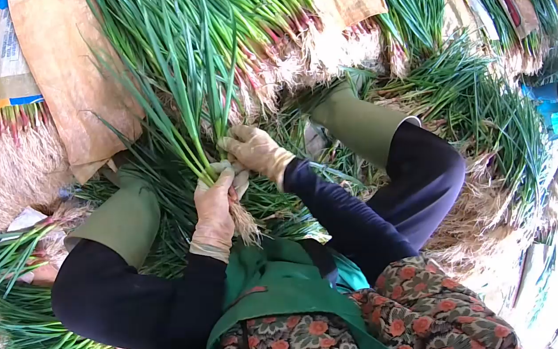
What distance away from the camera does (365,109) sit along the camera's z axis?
63.8 cm

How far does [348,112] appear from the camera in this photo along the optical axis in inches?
25.61

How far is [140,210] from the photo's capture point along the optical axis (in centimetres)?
50.1

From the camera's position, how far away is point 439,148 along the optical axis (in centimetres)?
44.0

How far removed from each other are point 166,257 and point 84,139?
335 millimetres

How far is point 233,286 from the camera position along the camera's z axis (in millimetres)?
425

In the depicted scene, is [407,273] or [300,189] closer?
[407,273]

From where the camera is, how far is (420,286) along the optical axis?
25.0 cm

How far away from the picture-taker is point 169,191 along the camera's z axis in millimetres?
608

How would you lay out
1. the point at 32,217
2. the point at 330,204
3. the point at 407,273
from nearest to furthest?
the point at 407,273 < the point at 330,204 < the point at 32,217

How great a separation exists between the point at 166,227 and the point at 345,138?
491 millimetres

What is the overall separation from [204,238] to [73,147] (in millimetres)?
352

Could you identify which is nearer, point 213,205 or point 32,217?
point 213,205

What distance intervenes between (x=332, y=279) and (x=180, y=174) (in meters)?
0.431

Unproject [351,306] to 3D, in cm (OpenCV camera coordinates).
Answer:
(8.7, 14.8, 27.5)

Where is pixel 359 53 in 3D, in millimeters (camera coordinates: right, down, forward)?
(240, -335, 699)

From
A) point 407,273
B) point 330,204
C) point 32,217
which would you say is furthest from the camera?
point 32,217

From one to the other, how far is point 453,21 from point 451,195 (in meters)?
0.890

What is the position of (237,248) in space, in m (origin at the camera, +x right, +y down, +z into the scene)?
(-0.077, 0.146, 0.515)

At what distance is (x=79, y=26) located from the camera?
432 millimetres

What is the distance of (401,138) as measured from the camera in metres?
0.502

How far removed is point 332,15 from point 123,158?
64.7 centimetres

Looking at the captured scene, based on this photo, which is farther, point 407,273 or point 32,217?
point 32,217
